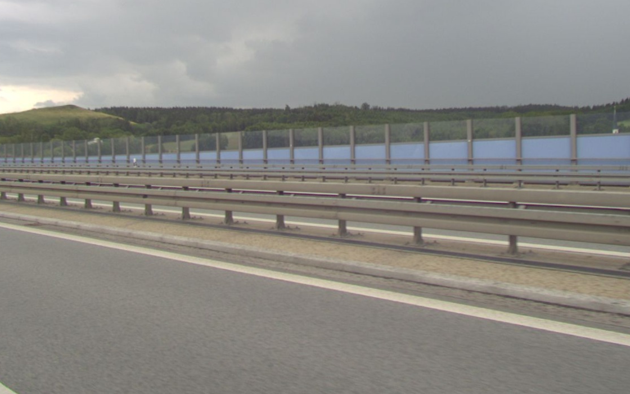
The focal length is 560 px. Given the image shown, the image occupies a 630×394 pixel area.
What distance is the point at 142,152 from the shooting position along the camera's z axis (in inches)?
1511

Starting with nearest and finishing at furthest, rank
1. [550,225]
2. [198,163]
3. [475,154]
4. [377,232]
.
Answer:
[550,225] → [377,232] → [475,154] → [198,163]

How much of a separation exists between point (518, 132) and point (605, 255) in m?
15.8

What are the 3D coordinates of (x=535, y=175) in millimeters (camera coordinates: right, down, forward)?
(7776, -739, 19952)

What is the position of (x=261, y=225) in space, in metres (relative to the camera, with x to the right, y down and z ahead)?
(-0.94, 0.49, 9.89)

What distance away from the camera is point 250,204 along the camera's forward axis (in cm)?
949

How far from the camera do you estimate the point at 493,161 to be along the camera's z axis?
22430mm

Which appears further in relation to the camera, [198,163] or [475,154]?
[198,163]

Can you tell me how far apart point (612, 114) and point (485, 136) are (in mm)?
4521

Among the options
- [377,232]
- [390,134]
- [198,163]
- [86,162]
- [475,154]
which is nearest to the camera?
[377,232]

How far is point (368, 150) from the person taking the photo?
1036 inches

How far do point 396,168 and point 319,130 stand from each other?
4.73 meters

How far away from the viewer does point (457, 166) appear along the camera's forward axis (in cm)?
2208

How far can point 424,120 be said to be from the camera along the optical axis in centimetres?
2412

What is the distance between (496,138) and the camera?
2227cm

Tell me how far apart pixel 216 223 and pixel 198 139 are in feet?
82.3

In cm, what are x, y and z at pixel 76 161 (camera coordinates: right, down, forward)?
(-1912, -279, 4461)

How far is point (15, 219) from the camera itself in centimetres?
1363

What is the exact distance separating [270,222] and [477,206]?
15.6 ft

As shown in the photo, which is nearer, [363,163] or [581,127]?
[581,127]

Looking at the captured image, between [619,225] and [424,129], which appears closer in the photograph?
[619,225]

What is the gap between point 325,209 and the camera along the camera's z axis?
27.8 ft

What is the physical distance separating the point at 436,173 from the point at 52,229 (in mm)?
15047
